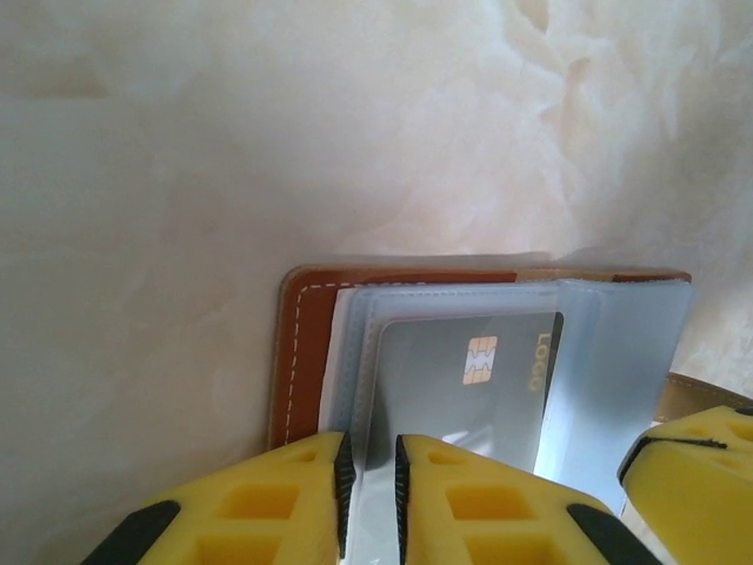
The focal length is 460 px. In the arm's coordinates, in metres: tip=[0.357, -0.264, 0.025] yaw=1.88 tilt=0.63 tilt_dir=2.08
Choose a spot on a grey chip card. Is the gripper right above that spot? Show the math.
Grey chip card: at (471, 377)
Spot straight below the gripper: (361, 444)
Error right in the image ≈ 0.031 m
Error up in the image ≈ 0.007 m
Image right, in the arm's axes = (cos(yaw), sin(yaw)) = (cos(1.88), sin(1.88)) = (-0.304, 0.953)
Image up, in the arm's axes = (-sin(yaw), cos(yaw)) = (-0.953, -0.304)
Move = error right × image right + error up × image up = 0.031 × (-0.304, 0.953) + 0.007 × (-0.953, -0.304) = (-0.016, 0.027) m
Target = tip + move = (0.357, -0.264) + (-0.016, 0.027) = (0.341, -0.237) m
Length of the move = √((-0.016)² + 0.027²) = 0.031 m
Lined up (within 0.02 m)? 0.031 ≥ 0.02, so no
